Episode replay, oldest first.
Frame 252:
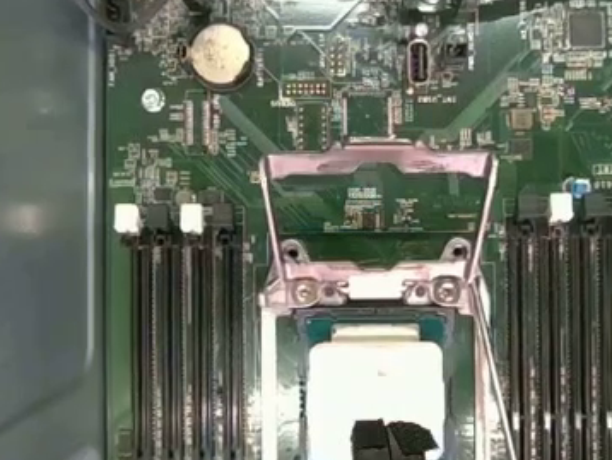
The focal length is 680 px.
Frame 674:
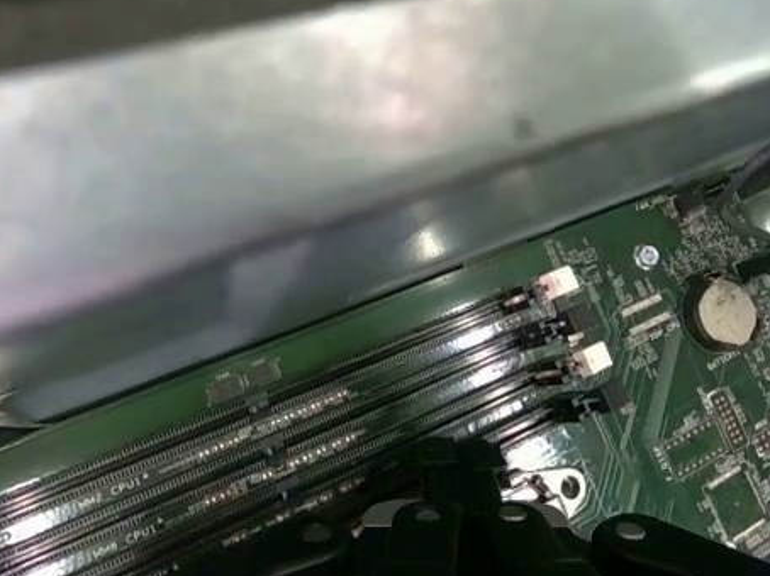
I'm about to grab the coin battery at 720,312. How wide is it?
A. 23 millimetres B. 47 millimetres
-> A
